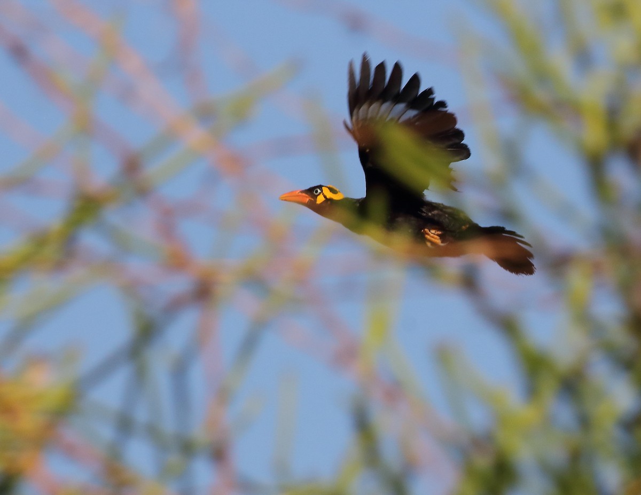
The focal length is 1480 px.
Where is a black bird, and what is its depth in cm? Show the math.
Position in the image: (407, 179)
Edges: (349, 64), (516, 274)
Size in the image = sqrt((516 - 349)**2 + (274 - 64)**2) = 268 px
Actual size ~ 29.0 cm
Distance = focal length * actual size / size in the image = 1480 * 29.0 / 268 = 160.1 cm
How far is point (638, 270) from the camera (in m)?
2.135
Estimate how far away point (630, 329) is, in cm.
209.7
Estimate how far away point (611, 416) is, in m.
1.972
